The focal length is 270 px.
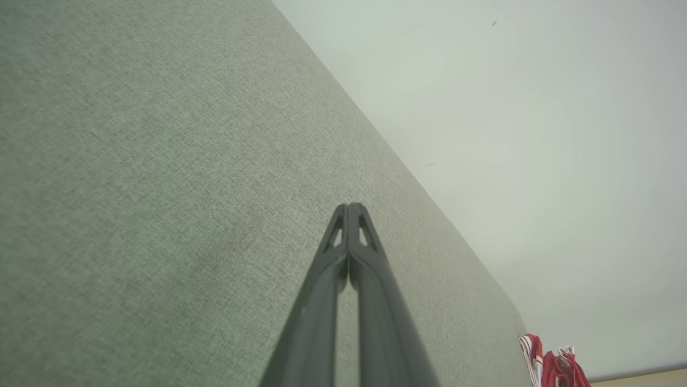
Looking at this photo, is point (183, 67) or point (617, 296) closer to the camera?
point (183, 67)

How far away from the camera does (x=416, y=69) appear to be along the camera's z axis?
21.52 inches

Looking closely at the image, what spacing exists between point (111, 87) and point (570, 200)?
33.03 inches

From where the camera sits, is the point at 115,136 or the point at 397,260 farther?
the point at 397,260

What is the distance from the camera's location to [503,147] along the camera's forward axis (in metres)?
0.592

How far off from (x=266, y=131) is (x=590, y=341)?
121.9 cm

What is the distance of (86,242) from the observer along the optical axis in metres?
0.119

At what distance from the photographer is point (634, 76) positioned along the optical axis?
0.446 m

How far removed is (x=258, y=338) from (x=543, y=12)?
0.642 metres

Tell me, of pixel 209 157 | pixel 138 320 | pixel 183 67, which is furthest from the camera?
pixel 183 67

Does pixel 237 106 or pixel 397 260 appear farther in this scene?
pixel 397 260

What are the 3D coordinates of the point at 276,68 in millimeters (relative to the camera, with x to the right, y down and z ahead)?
(-84, -159, 342)

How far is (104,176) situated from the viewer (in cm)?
13.6

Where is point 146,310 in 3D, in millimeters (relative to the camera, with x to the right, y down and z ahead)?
(-97, 58, 125)

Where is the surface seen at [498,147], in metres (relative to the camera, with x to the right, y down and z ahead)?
(0.351, -0.103, 0.594)

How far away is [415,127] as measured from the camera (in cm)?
60.4

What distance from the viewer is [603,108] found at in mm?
495

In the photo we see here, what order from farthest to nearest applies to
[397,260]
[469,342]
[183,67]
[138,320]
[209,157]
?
[469,342] > [397,260] > [183,67] > [209,157] > [138,320]

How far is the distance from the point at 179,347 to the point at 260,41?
0.354m

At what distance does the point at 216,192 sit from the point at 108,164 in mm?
59

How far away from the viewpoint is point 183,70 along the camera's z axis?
0.214 meters

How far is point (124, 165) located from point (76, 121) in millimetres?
33

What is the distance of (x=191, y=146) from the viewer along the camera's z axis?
18.3cm
